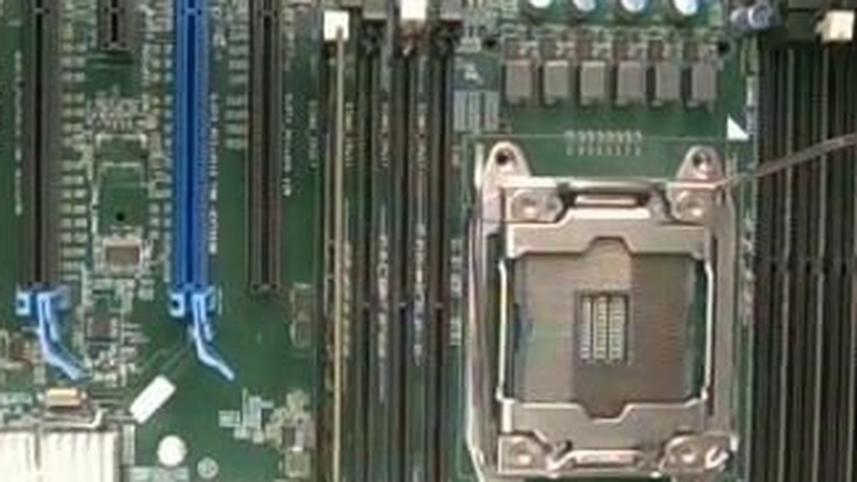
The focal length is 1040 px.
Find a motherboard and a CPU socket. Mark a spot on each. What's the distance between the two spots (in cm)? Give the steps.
Motherboard: pixel (346, 130), depth ~ 28.8 cm
CPU socket: pixel (599, 309), depth ~ 29.1 cm
Offset in the image plane ~ 8.7 cm
Depth offset = 29.1 - 28.8 = 0.3 cm
Straight-line distance = sqrt(offset in the image plane**2 + depth offset**2) = sqrt(8.7**2 + 0.3**2) = 8.7 cm
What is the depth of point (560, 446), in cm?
29.2
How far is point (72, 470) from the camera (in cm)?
28.2
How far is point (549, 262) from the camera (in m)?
0.290
